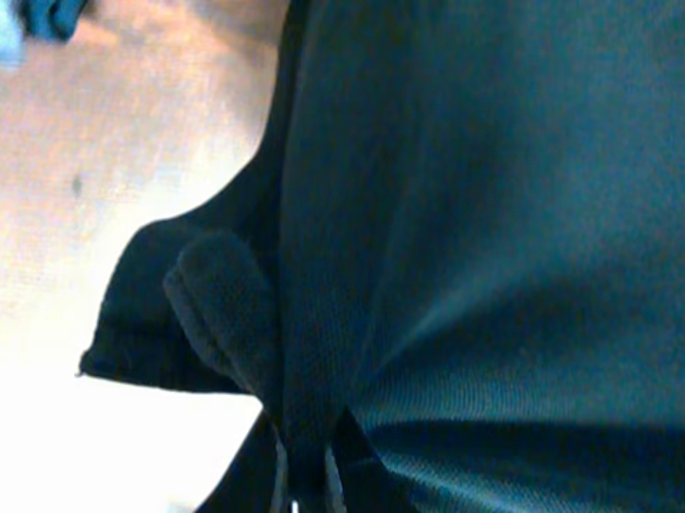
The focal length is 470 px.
Q1. What's the distance from my viewpoint to point (89, 203)?
A1. Around 20.2 cm.

Q2. I'd like to know the distance between point (89, 203) and point (547, 441).
A2. About 21.0 cm apart.

Q3. i need the depth for point (72, 181)
A3. Estimated at 19.8 cm.

Q4. For point (615, 382) and point (47, 365), which is farther from the camera?
A4. Point (47, 365), I'd say.

Q5. How far off is point (547, 441) from whoever took this picture?
A5. Around 16.8 cm.

Q6. How far from the camera would you say point (294, 406) is?
A6. Maybe 8.0 cm.

